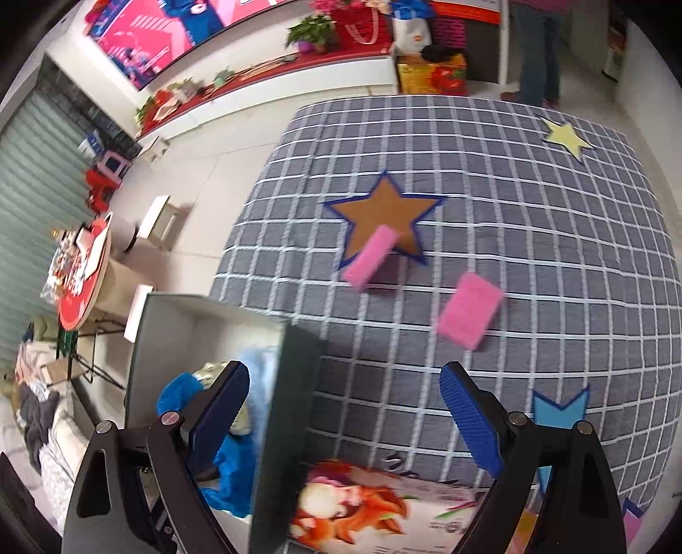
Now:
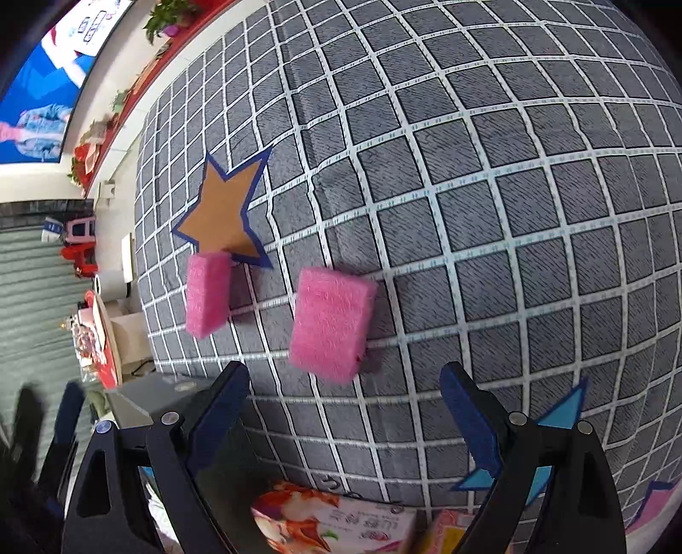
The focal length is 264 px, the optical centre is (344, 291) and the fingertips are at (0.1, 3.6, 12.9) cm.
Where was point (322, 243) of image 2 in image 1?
[469, 265]
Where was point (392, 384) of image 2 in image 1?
[489, 362]
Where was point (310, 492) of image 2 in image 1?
[368, 470]
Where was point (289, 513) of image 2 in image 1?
[359, 480]
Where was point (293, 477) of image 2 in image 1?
[346, 455]
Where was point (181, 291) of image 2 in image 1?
[307, 251]
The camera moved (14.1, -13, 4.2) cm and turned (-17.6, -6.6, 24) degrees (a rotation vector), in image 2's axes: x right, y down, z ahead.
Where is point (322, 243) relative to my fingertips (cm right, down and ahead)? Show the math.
In image 1: (469, 265)
Lens distortion: too large to triangulate
Estimated depth ≈ 17.9 cm
Right of the camera = (x - centre x) × depth / focal length = (322 - 344) × 17.9 / 264 = -1.5 cm
Down from the camera = (y - centre y) × depth / focal length = (243 - 291) × 17.9 / 264 = -3.3 cm
Offset = (right, down, depth) - fingertips = (-1.5, -3.3, 17.9) - (0.1, 3.6, 12.9) = (-1.6, -6.9, 5.0) cm
Between the fingers? no
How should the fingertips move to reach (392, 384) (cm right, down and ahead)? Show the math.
In image 1: (489, 362)
Lens distortion: noticeable, but triangulation still works here
With the camera's turn undone = (489, 362) rotated by (17.6, 6.6, -24) degrees = (532, 207)
Parallax in y = 207 - 384 = -177 px
Pixels from centre = 207 - 291 = -84 px
Depth = (focal length × move down - pixels from centre × move ahead) / parallax = (264 × (-13) - (-84) × 4.2) / (-177) = (-3432 - (-352.8)) / (-177) = -3079.2 / (-177) = 17.4 cm
Right of the camera ≈ 3.4 cm
Down from the camera ≈ 6.5 cm
Offset = (right, down, depth) - fingertips = (3.4, 6.5, 17.4) - (0.1, 3.6, 12.9) = (3.3, 2.9, 4.5) cm
Between the fingers? no
